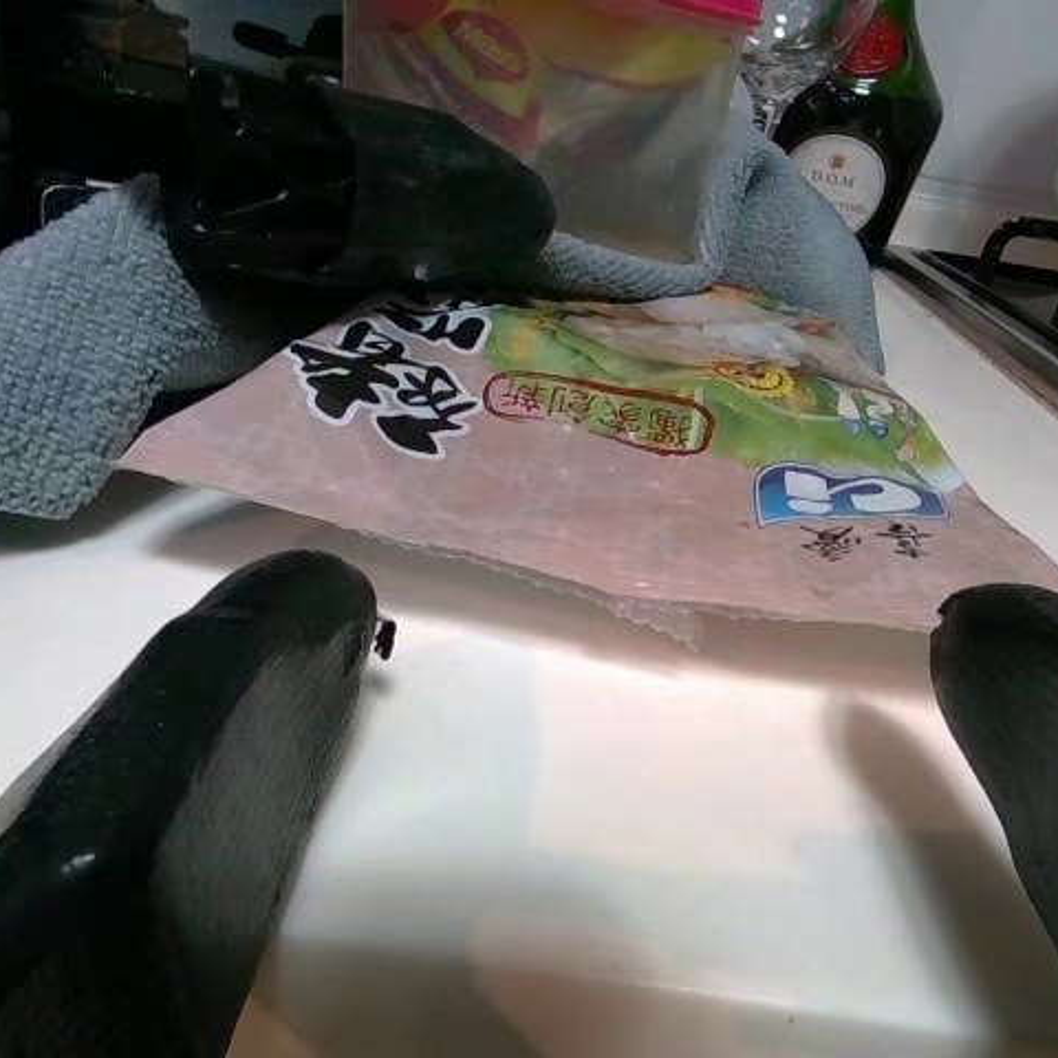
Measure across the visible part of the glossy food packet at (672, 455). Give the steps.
Physical size ≈ 13.0 cm
Edge pixels: (147, 434), (958, 467)
Apparent size = √((958 - 147)² + (467 - 434)²) = 812 px
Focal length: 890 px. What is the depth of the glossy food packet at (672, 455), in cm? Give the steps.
Distance from the camera = focal length × physical size / apparent size = 890 × 13.0 / 812 = 14.2 cm
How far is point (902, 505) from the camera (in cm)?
14.0
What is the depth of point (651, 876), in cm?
9.0
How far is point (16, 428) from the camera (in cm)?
11.9
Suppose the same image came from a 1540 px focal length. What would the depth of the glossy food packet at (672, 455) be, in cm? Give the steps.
Distance from the camera = focal length × physical size / apparent size = 1540 × 13.0 / 812 = 24.7 cm
